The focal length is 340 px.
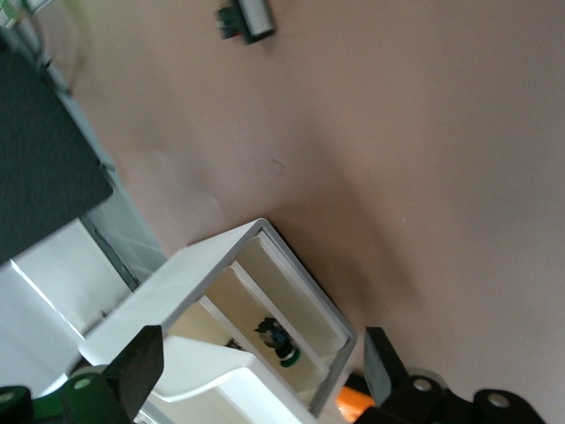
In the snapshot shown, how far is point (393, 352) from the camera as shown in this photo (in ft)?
0.415

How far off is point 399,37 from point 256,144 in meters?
0.226

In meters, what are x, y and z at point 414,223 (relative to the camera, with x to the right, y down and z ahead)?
(0.147, 0.013, 0.381)

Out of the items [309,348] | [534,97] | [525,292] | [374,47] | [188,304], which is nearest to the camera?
[534,97]

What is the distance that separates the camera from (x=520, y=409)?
0.302 ft

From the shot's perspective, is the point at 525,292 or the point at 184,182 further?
the point at 184,182

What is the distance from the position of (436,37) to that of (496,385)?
45.6 centimetres

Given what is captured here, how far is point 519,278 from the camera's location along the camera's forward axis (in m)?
0.344

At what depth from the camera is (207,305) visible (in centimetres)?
45.4

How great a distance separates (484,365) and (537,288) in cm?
17.2

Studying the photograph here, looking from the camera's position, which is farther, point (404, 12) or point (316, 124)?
point (316, 124)

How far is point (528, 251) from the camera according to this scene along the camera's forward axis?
0.322 m

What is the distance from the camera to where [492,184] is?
1.001 ft

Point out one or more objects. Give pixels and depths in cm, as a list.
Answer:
- cabinet (221,252): 50.3 cm
- green cap (280,341): 53.2 cm
- drawer (202,381): 28.0 cm

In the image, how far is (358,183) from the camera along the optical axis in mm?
395

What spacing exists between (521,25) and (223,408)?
53.9cm

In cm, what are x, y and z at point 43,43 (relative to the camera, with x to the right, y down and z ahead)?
(-43.7, -30.9, 63.1)

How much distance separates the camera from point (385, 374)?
0.117 m
